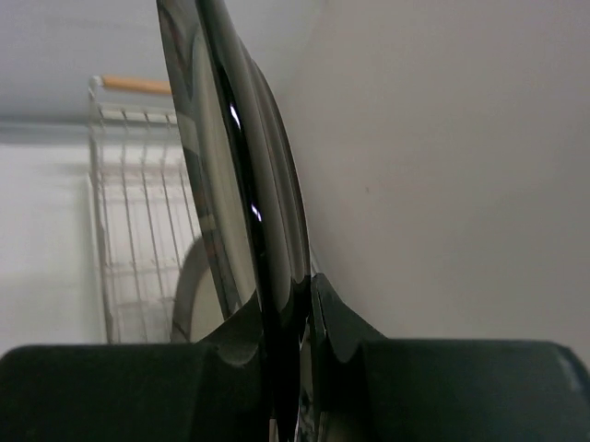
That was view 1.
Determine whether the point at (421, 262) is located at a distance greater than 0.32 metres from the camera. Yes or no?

Yes.

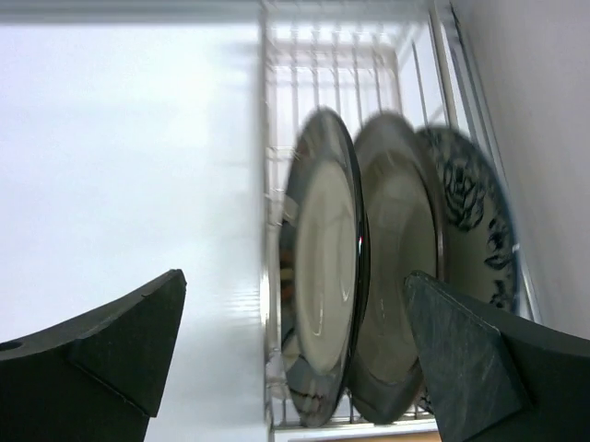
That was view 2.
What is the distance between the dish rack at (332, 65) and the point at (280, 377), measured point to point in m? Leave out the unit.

0.392

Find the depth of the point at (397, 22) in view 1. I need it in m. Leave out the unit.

0.451

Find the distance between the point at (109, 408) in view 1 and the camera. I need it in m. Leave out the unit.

0.030

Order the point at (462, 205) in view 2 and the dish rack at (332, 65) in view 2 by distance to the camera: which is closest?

point at (462, 205) in view 2

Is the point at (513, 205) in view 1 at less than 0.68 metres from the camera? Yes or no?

Yes.

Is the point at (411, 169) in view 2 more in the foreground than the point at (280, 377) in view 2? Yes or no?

Yes.

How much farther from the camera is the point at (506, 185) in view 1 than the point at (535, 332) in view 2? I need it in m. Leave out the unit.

0.284

